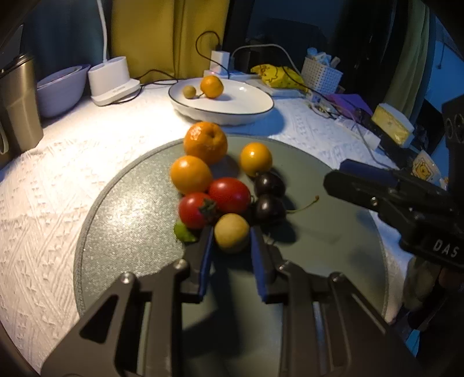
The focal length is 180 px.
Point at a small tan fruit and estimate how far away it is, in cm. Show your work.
Location: (231, 236)
Edges: (231, 213), (231, 253)
Size in the image = 253 − 213 = 40 px
True size ≈ 2.7 cm
Distance = focal length × true size ÷ size in the image = 180 × 2.7 ÷ 40 = 12.2 cm
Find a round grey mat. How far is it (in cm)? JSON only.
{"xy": [121, 220], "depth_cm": 12.5}
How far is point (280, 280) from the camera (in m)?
0.072
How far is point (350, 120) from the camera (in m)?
0.335
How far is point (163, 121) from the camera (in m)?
0.232
